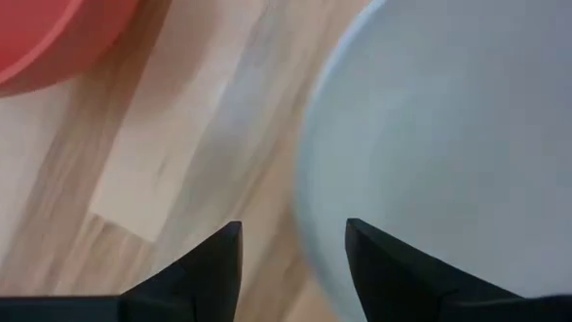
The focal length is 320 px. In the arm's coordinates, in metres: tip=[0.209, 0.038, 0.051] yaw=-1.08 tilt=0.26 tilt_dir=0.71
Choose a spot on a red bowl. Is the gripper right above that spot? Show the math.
Red bowl: pixel (24, 42)
Going straight down, the gripper lands at: (288, 201)
Gap right in the image ~ -0.134 m
Gap up in the image ~ 0.083 m
Image right, in the arm's axes = (cos(yaw), sin(yaw)) = (cos(-1.08), sin(-1.08)) = (0.471, -0.882)
Image up, in the arm's axes = (-sin(yaw), cos(yaw)) = (0.882, 0.471)
Move = gap right * image right + gap up * image up = -0.134 * (0.471, -0.882) + 0.083 * (0.882, 0.471) = (0.010, 0.157) m
New position = tip + move = (0.209, 0.038) + (0.010, 0.157) = (0.219, 0.195) m
Length of the move = sqrt(0.010**2 + 0.157**2) = 0.157 m
Lined up (within 0.02 m)? 0.157 >= 0.02, so no
